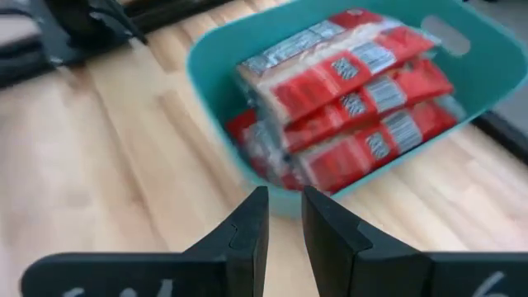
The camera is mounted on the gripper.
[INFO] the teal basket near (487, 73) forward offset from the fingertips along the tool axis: 17 centimeters
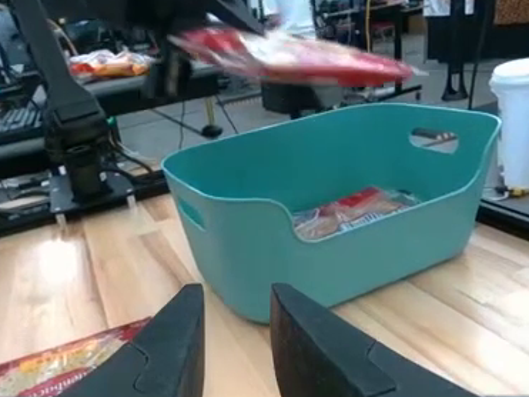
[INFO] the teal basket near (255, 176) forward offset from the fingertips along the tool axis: 40 centimeters
